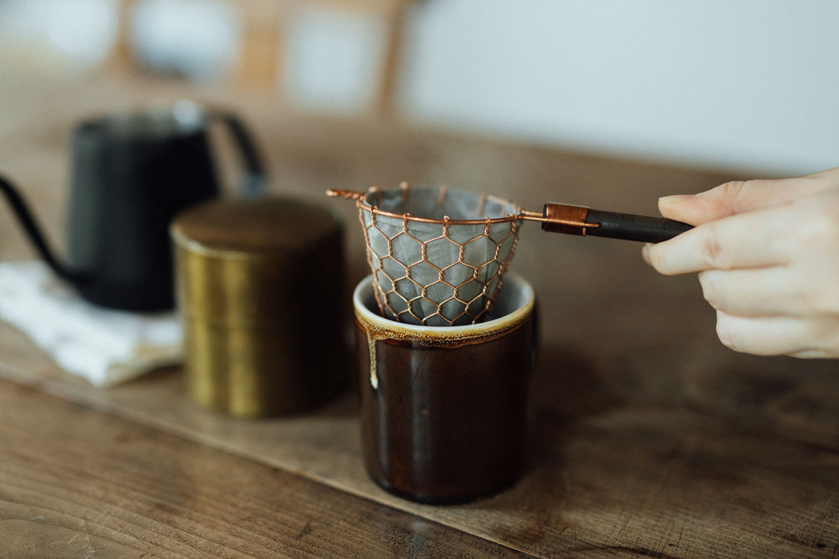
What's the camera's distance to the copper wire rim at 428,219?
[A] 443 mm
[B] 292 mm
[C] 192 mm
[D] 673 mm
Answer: [A] 443 mm
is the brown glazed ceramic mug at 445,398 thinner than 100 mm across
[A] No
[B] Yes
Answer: [B] Yes
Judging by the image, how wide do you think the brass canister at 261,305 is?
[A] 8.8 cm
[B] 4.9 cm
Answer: [A] 8.8 cm
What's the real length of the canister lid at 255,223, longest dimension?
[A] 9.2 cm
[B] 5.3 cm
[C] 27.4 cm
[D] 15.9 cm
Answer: [A] 9.2 cm
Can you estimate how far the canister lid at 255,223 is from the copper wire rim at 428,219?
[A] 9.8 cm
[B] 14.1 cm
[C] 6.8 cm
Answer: [B] 14.1 cm
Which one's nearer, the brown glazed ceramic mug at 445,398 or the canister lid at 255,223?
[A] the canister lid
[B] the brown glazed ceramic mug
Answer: [B] the brown glazed ceramic mug
